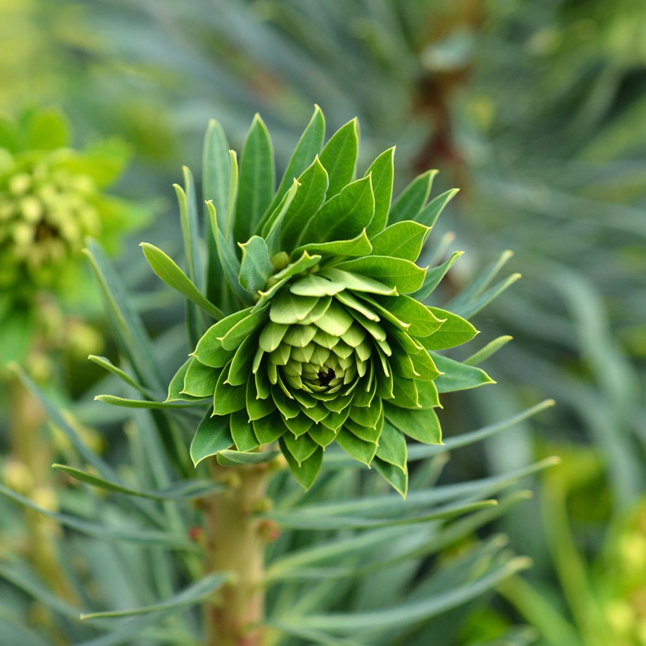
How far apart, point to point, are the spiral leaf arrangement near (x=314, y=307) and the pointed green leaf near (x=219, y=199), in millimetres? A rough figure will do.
35mm

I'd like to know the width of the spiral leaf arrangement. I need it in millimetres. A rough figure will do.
65mm

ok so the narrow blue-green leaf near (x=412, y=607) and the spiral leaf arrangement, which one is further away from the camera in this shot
The narrow blue-green leaf

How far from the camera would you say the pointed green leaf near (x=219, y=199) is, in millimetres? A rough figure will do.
224mm

